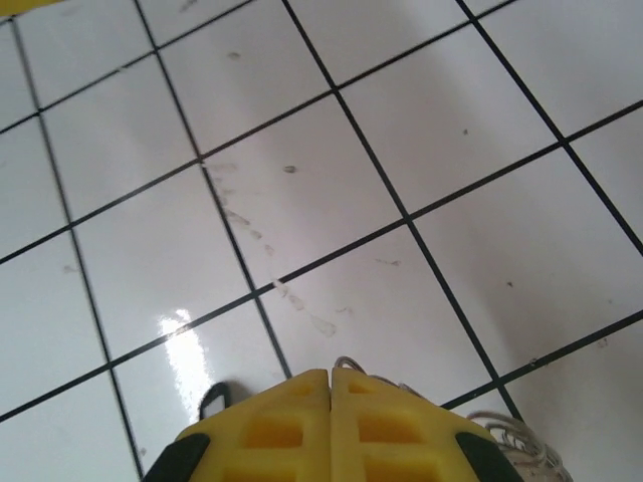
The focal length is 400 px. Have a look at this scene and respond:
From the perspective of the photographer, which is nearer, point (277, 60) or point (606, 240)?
point (606, 240)

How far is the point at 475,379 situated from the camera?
0.206 metres

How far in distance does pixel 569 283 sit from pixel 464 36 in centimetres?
16.6

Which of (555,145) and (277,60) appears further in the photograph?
(277,60)

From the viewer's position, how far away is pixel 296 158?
0.828 ft

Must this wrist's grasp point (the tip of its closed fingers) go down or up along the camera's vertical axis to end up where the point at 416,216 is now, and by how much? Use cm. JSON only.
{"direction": "up", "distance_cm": 5.1}

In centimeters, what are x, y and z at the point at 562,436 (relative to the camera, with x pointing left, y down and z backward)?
(-11.9, 9.5, -19.4)

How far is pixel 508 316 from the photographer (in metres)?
0.211

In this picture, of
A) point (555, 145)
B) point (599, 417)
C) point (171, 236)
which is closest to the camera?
point (599, 417)

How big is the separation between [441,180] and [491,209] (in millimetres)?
33

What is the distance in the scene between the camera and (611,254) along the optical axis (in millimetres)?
210

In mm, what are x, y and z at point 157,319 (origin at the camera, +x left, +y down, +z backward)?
(101, 46, -242)

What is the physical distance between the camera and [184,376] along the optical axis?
0.232m

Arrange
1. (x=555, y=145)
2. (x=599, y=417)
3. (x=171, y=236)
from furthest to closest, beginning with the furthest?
(x=171, y=236), (x=555, y=145), (x=599, y=417)

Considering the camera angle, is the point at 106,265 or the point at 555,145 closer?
the point at 555,145

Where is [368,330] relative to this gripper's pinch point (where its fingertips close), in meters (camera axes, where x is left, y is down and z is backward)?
(-0.024, 0.013, -0.128)

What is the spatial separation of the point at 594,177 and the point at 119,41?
0.338 m

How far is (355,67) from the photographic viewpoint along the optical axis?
0.855ft

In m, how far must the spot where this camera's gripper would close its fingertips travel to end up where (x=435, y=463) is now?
0.039

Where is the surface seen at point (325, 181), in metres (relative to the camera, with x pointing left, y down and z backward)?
(-0.002, -0.040, -0.246)

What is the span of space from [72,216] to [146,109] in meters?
0.090

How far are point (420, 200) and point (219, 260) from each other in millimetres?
127

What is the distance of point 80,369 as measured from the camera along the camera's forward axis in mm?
243

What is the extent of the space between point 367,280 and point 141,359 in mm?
144

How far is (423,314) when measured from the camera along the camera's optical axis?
0.218 m

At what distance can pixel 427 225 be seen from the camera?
0.229 m

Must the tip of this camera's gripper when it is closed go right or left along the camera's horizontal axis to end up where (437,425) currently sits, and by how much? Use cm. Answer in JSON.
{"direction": "right", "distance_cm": 1.7}
